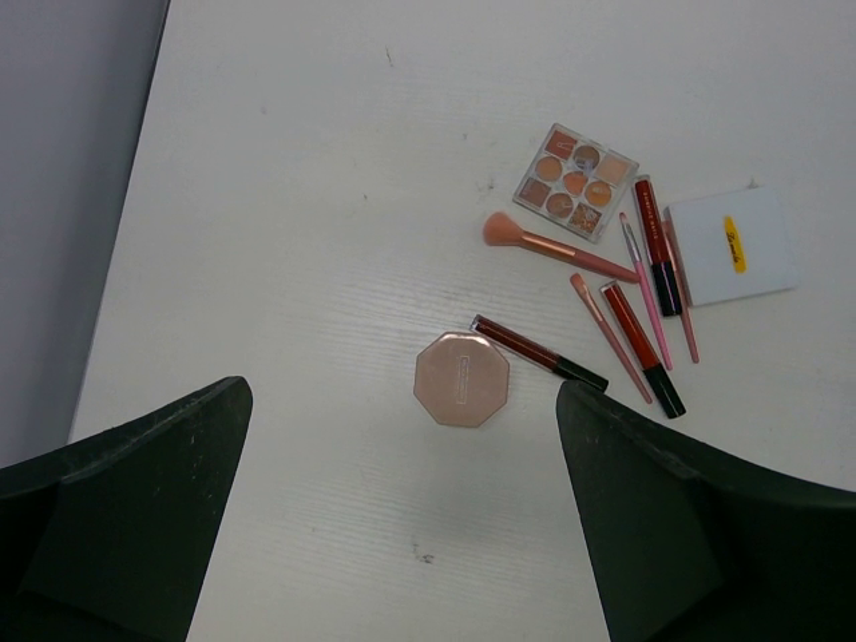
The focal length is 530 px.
how far sideways is the pink octagonal compact @ <462, 380> from the tool tip
3.1 cm right
how far sideways is the pink brush @ <542, 244> from the tool tip
9.0 cm right
how far sideways is the pink-squared palette @ <578, 178> from the tool tip
11.8 cm right
how far sideways is the white card @ <733, 245> from the tool tip
22.2 cm right
Along the direction of approach, how far does the white card @ <733, 245> lie ahead of the tips?
19.5 cm
